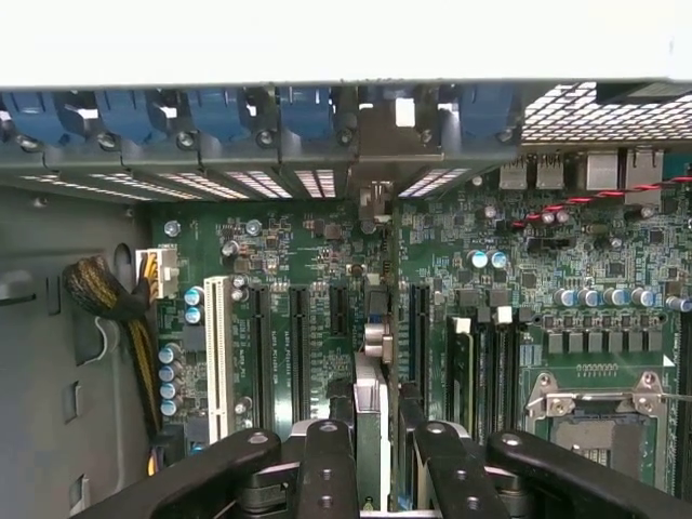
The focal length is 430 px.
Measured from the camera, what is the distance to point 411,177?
0.139 meters

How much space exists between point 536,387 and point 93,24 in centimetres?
23.3

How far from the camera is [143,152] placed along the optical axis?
0.353 ft

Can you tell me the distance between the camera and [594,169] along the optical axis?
0.189 m

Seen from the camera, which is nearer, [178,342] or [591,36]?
[591,36]

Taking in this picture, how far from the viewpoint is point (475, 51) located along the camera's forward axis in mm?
67

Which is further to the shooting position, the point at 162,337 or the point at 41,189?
the point at 162,337

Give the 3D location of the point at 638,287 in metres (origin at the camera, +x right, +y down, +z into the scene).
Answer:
(0.154, 0.012, 0.220)

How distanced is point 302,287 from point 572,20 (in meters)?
0.166

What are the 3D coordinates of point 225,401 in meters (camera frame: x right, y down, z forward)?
(-0.059, 0.067, 0.208)

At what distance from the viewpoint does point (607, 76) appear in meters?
0.068

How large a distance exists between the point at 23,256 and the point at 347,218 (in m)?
0.135

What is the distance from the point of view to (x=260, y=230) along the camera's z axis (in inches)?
8.52

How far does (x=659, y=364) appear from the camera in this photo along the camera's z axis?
22.3 centimetres

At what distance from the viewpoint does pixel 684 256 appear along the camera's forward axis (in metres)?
0.220

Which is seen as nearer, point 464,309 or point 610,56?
point 610,56
